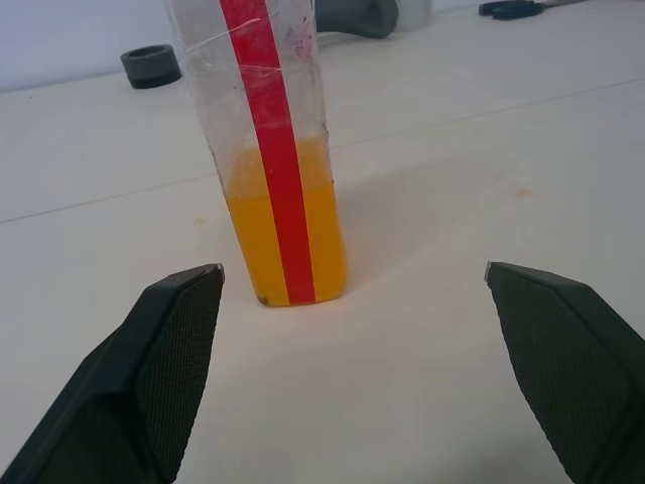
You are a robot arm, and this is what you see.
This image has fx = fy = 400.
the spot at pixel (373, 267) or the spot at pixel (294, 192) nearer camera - The spot at pixel (294, 192)
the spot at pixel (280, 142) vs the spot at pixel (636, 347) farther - The spot at pixel (280, 142)
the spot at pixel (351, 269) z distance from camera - 7.8 inches
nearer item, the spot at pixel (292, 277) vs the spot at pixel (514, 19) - The spot at pixel (292, 277)
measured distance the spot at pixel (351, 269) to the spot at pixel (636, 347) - 5.5 inches
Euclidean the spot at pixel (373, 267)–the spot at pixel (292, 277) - 1.7 inches
